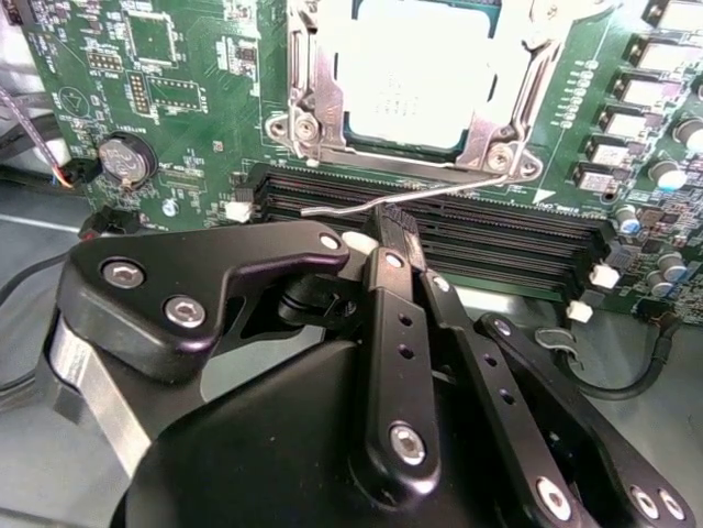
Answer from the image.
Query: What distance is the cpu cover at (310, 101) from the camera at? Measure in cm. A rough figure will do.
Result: Seen from the camera, the cpu cover at (310, 101) lies at a depth of 15 cm.
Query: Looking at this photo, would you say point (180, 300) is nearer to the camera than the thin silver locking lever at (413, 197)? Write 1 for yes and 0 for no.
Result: 1
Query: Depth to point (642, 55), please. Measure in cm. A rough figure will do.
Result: In camera coordinates, point (642, 55) has a depth of 12 cm.
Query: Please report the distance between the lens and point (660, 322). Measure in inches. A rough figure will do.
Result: The z-distance from the camera to point (660, 322) is 7 in.
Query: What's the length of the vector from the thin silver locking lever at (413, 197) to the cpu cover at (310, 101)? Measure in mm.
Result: The distance from the thin silver locking lever at (413, 197) to the cpu cover at (310, 101) is 53 mm.
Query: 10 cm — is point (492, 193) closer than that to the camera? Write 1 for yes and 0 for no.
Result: 0
